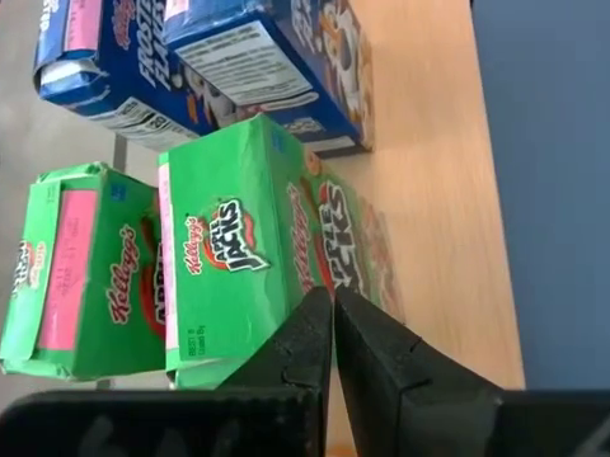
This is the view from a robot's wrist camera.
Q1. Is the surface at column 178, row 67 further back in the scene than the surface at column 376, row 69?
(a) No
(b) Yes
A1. (a)

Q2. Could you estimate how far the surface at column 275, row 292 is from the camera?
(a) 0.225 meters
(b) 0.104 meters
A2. (b)

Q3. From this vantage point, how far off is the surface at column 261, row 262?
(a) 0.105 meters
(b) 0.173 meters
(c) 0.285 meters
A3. (a)

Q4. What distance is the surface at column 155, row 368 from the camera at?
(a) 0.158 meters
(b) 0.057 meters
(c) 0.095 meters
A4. (a)

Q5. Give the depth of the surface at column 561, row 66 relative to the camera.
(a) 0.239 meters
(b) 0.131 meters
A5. (a)

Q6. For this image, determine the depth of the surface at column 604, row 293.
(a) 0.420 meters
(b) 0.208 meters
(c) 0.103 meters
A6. (b)

